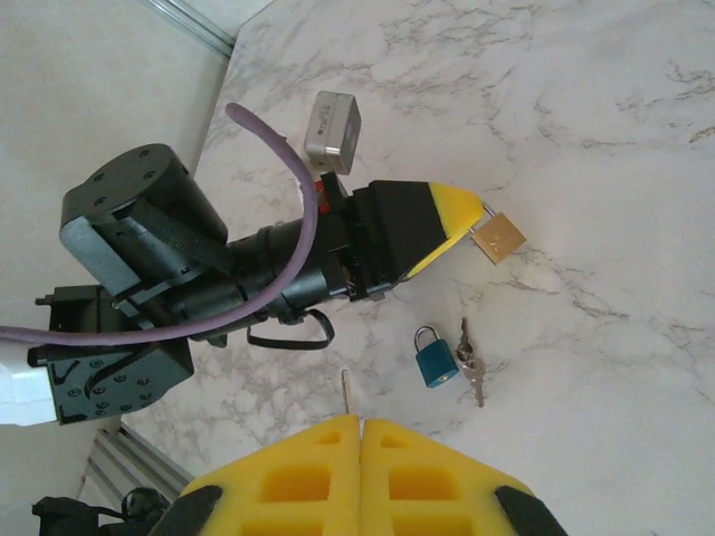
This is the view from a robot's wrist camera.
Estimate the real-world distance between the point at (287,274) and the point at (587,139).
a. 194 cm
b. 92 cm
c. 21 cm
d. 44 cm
c

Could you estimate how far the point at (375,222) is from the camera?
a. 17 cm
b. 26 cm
b

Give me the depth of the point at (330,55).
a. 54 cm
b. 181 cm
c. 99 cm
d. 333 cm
a

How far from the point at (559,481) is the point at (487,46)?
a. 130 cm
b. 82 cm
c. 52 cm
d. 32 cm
d

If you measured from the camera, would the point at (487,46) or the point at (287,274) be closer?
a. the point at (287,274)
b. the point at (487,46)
a

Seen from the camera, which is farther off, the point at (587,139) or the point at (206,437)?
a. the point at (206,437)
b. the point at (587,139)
a

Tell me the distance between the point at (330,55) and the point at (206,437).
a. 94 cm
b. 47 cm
b

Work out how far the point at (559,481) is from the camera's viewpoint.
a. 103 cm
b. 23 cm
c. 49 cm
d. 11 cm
b

